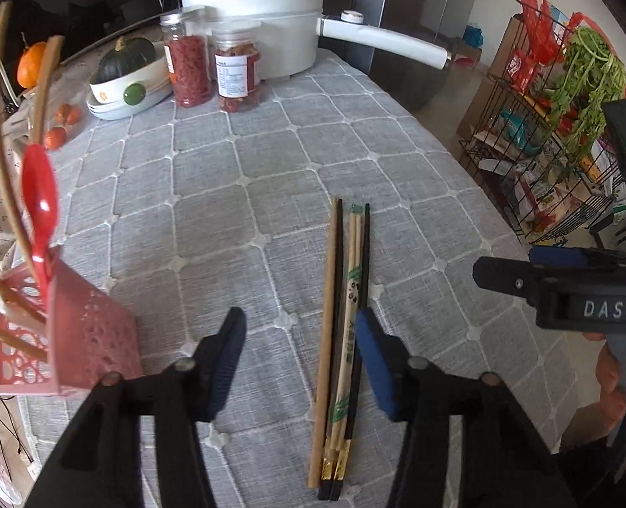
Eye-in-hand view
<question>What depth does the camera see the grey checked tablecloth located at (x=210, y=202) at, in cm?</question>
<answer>22.3 centimetres, roughly.</answer>
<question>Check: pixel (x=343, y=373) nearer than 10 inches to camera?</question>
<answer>yes</answer>
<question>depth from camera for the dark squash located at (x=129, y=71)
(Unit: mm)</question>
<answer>The dark squash located at (x=129, y=71) sits about 227 millimetres away.</answer>
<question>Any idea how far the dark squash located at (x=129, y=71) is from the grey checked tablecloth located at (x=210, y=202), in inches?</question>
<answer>~10.3 inches</answer>
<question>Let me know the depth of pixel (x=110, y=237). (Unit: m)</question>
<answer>It's roughly 0.193 metres from the lens.</answer>
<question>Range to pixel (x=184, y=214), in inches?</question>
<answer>Close to 8.4 inches.</answer>
